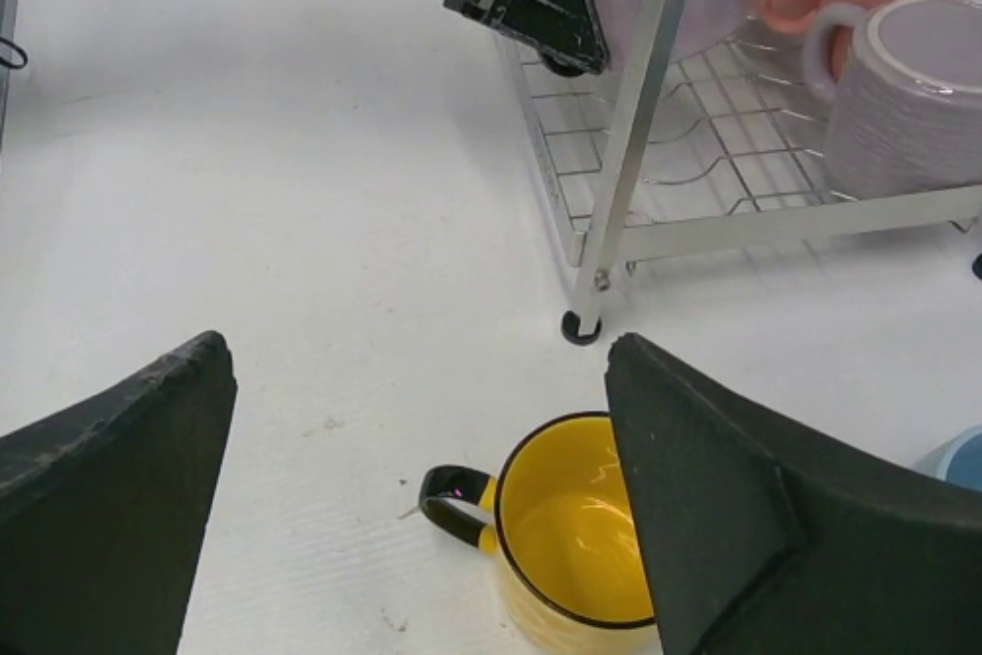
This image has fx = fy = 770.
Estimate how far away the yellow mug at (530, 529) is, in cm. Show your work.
Actual size ≈ 9.2 cm
Opposite edges: (513, 452), (559, 653)
Apparent size = √((559 − 513)² + (653 − 452)²) = 206 px
Depth = focal length × actual size ÷ apparent size = 770 × 9.2 ÷ 206 = 34.4 cm
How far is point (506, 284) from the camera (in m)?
0.483
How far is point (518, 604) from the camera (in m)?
0.326
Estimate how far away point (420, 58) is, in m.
0.628
